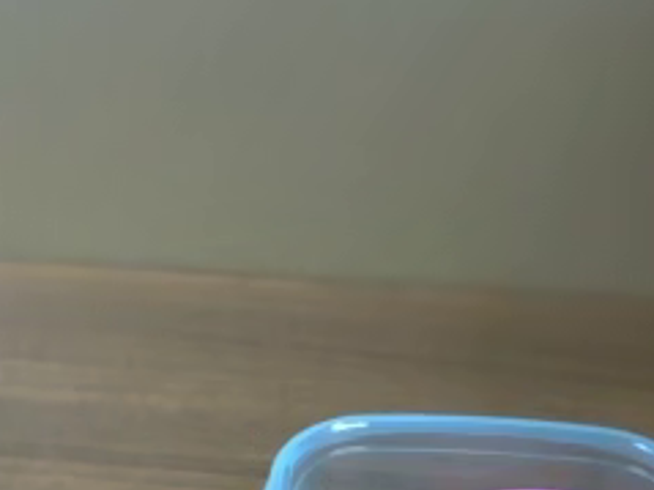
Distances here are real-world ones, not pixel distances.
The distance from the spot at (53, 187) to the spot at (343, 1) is 23.4 centimetres.
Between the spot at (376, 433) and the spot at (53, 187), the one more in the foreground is the spot at (376, 433).
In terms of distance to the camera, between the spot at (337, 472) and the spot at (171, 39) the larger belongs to the spot at (171, 39).
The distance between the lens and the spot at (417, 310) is 59.7 centimetres.
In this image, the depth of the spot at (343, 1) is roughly 56.8 centimetres.
